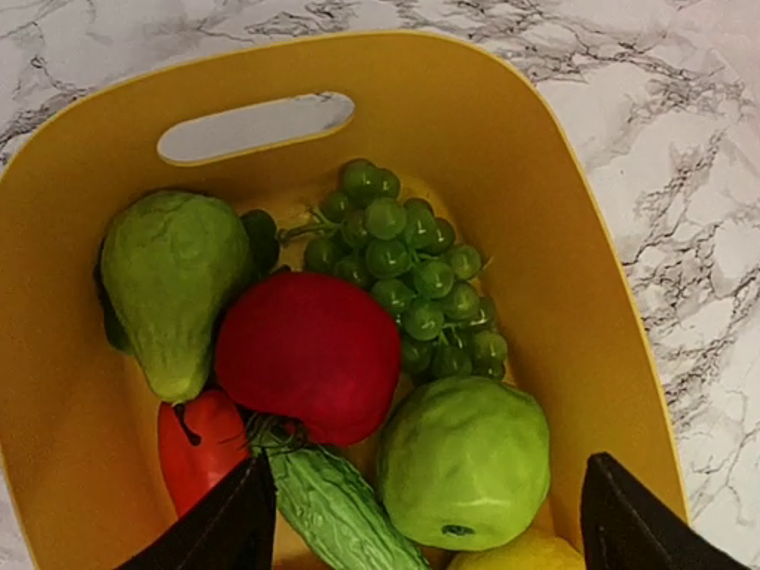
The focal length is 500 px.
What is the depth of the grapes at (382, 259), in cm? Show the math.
Actual size ≈ 2.1 cm
Edges: (365, 259), (411, 259)
Size in pixels = 411 - 365 = 46 px
Distance = focal length × actual size / size in pixels = 500 × 2.1 / 46 = 22.8 cm
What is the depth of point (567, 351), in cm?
20.0
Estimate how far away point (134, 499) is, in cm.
16.7
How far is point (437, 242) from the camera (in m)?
0.240
